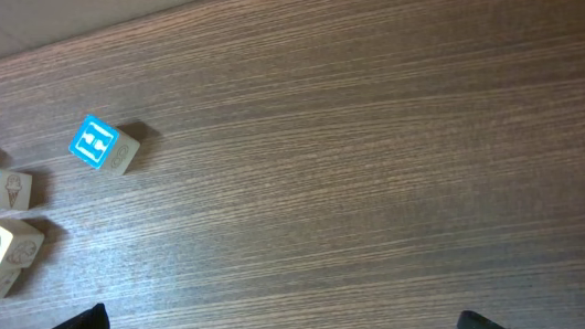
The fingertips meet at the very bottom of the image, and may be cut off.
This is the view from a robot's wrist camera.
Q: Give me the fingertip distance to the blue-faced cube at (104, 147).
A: Around 21.0 centimeters
